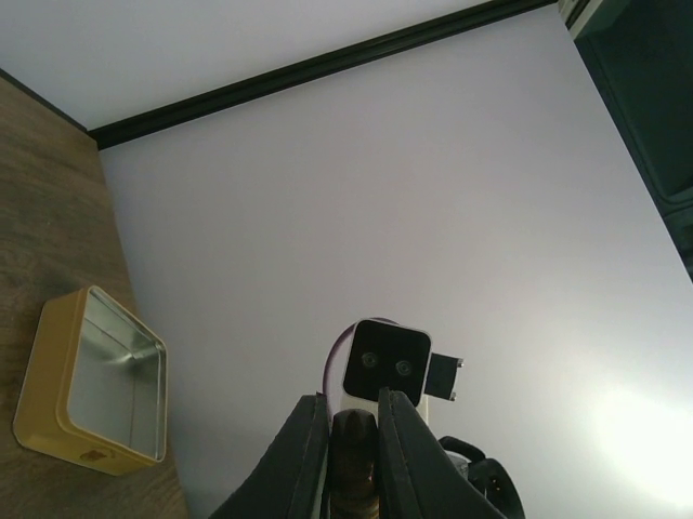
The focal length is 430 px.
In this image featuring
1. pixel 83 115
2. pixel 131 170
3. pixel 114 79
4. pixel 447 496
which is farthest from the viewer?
pixel 131 170

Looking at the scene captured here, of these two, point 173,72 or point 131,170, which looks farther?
point 131,170

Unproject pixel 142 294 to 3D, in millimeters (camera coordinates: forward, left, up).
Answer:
(775, 383, -58)

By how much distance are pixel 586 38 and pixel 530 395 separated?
1987 mm

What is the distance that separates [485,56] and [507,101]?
10.3 centimetres

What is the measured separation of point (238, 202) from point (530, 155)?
0.56 m

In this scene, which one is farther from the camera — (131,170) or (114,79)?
(131,170)

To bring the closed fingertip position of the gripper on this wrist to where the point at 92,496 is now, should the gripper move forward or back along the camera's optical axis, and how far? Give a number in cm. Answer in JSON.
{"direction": "forward", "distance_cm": 39.0}

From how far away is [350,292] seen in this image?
773 millimetres

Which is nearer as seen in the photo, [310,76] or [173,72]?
[173,72]

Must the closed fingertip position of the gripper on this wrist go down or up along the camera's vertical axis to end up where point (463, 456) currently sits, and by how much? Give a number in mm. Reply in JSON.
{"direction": "down", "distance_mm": 104}

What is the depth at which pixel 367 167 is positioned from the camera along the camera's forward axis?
808mm

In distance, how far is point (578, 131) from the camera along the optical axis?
0.81 m

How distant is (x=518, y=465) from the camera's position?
0.71 meters

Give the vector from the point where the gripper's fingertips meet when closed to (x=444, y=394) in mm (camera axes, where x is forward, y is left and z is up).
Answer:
(134, -50, -36)

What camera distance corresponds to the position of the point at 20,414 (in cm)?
42.0

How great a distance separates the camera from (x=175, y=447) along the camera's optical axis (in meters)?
0.73

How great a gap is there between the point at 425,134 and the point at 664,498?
0.75m

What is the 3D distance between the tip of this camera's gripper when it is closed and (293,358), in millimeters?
683

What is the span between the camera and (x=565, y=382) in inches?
28.89

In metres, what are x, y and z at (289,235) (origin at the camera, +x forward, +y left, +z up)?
(0.792, 0.114, 0.052)

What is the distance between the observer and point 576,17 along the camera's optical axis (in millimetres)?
1968

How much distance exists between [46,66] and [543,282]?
88.2 centimetres

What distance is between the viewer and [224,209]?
0.80 meters

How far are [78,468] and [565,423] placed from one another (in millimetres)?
724

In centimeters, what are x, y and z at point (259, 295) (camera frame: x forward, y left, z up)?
(77.5, 16.7, -5.9)

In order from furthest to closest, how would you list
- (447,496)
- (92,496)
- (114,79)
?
(114,79)
(92,496)
(447,496)
